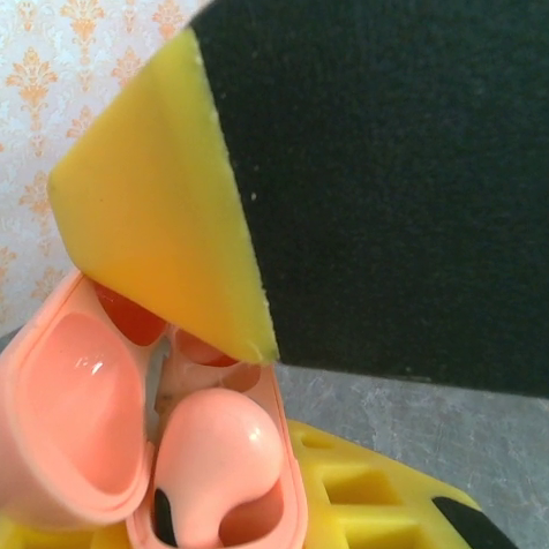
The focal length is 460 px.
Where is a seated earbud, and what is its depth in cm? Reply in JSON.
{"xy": [220, 453], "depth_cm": 5.5}
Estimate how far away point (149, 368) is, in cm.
7.4
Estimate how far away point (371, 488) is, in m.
0.068
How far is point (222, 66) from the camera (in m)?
0.038
